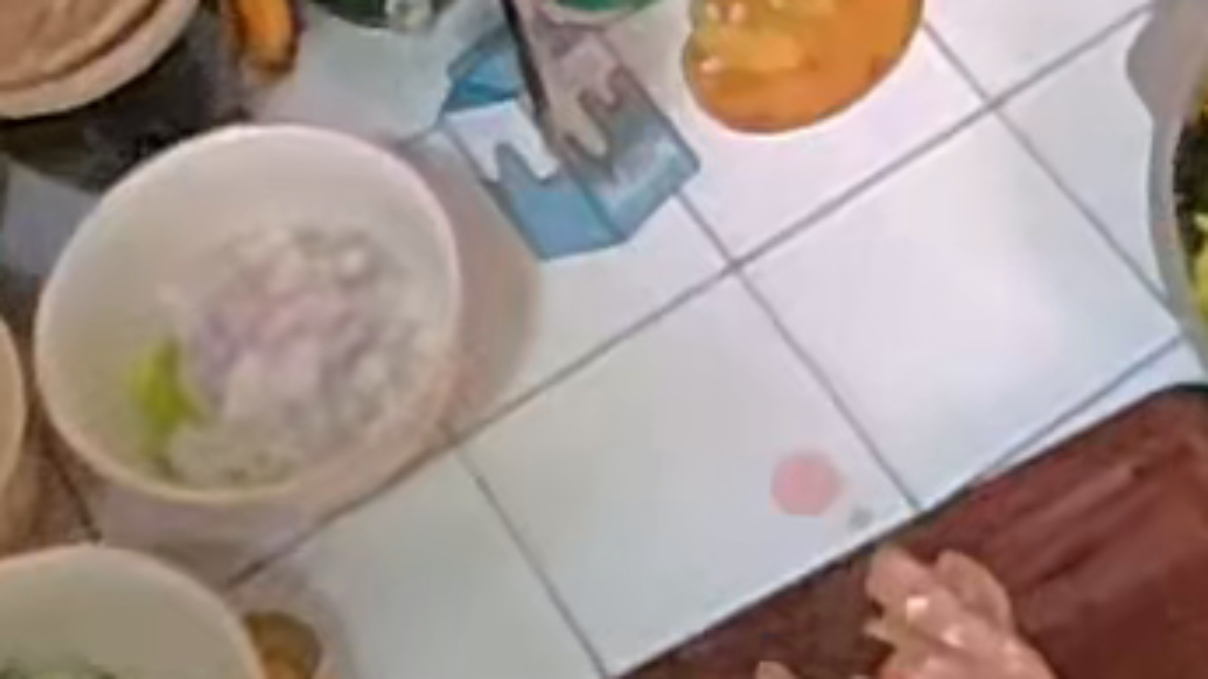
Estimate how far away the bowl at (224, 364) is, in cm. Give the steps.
Edge pixels: (29, 342), (470, 342)
Actual span ≈ 12.7 cm
Span in the image = 470 − 29 = 441 px
Focal length ≈ 2170 px
Distance = focal length × actual span ÷ span in the image = 2170 × 12.7 ÷ 441 = 62.5 cm
